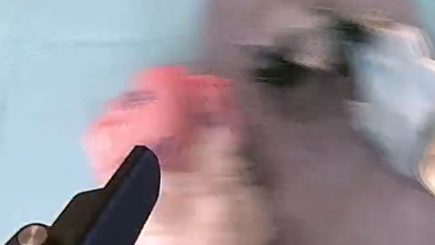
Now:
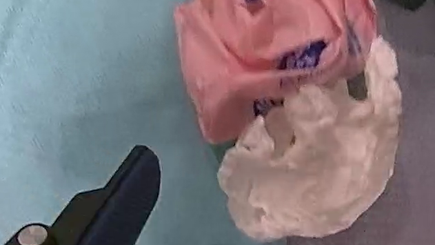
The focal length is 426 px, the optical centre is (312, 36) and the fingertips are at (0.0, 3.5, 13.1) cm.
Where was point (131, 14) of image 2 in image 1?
[65, 142]
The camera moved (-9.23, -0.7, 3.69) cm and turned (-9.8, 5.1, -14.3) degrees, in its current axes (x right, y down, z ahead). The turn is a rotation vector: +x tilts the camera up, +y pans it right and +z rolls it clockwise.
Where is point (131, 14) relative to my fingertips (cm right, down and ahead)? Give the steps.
In image 1: (65, 142)
Lens distortion: too large to triangulate
Depth ~ 17.3 cm
Right of the camera ~ -7.9 cm
Down from the camera ~ -0.9 cm
From the fingertips = (right, down, depth) - fingertips = (-7.9, -0.9, 17.3) - (0.0, 3.5, 13.1) = (-7.9, -4.4, 4.2) cm
Between the fingers? no
